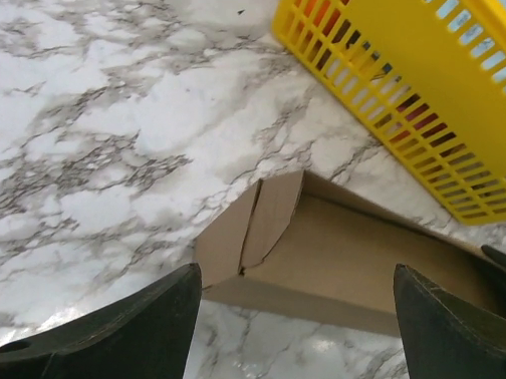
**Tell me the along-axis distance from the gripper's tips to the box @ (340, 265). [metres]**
Approx. 0.055 m.

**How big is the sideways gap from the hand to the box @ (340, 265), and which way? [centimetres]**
Right by 2.4 cm.

